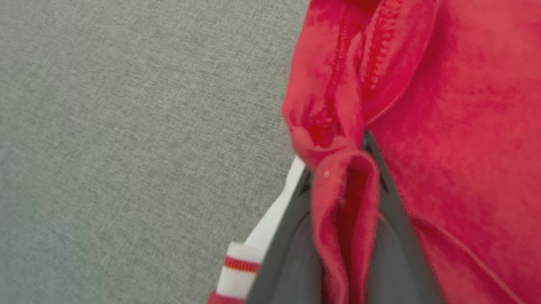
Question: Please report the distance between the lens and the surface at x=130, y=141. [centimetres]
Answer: It's about 18.8 cm away.

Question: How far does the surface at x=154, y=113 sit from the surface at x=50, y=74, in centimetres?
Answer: Somewhere around 9.2 cm.

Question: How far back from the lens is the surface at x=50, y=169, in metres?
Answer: Maybe 0.206 m.

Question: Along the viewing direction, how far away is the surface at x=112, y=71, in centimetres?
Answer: I'd say 20.9 cm.

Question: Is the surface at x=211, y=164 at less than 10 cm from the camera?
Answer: No.

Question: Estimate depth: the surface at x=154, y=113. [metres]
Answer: I'd say 0.186 m.

